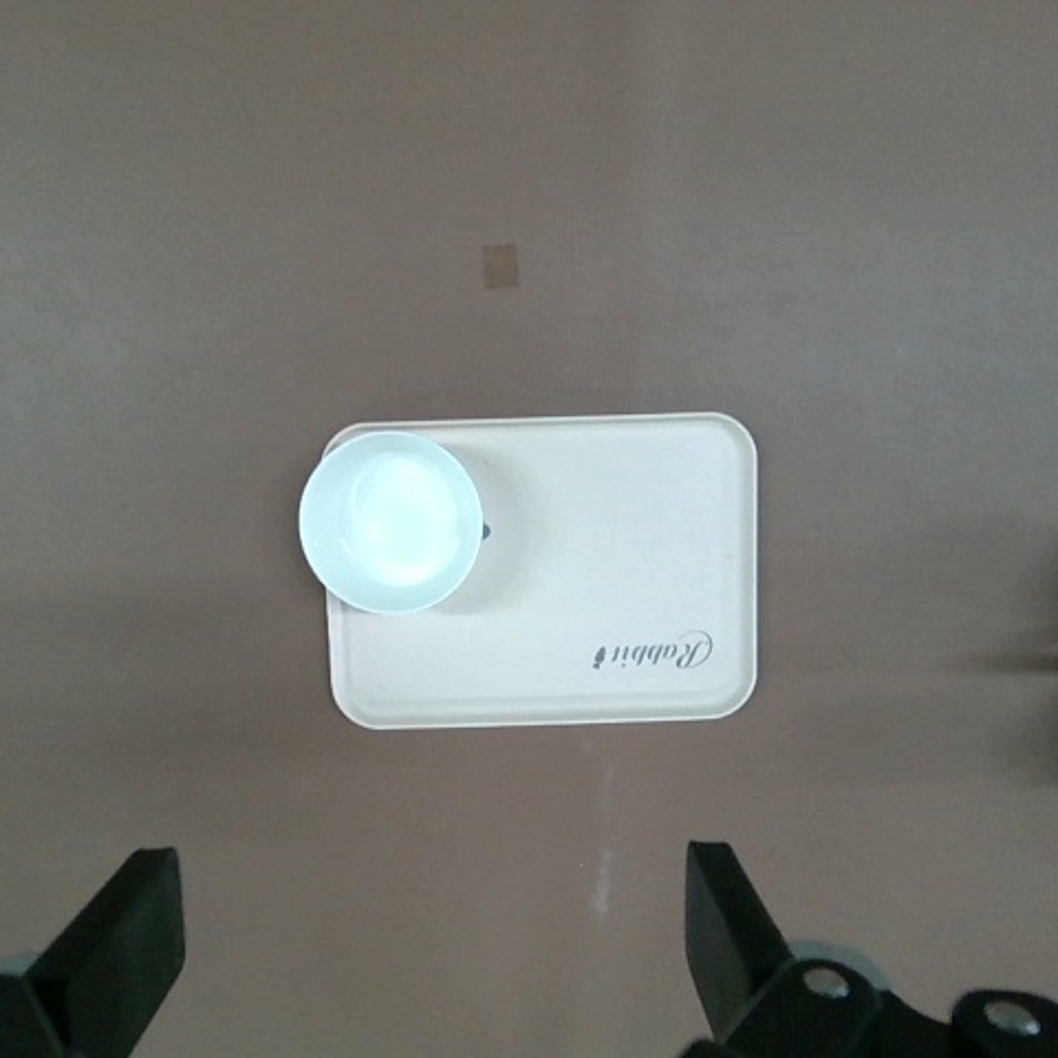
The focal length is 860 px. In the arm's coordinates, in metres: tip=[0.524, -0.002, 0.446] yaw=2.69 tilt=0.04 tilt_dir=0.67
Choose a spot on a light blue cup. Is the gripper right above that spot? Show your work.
Light blue cup: at (389, 508)
Where the gripper would land: (488, 548)
Gap right in the image ≈ -0.068 m
Gap up in the image ≈ 0.032 m
Image right, in the arm's axes = (cos(yaw), sin(yaw)) = (cos(2.69), sin(2.69)) = (-0.900, 0.436)
Image up, in the arm's axes = (-sin(yaw), cos(yaw)) = (-0.436, -0.900)
Move = gap right · image right + gap up · image up = -0.068 · (-0.900, 0.436) + 0.032 · (-0.436, -0.900) = (0.047, -0.058) m
Target = tip + move = (0.524, -0.002) + (0.047, -0.058) = (0.571, -0.060) m
Length of the move = √(0.047² + (-0.058)²) = 0.075 m
Lined up (within 0.02 m)? 0.075 ≥ 0.02, so no
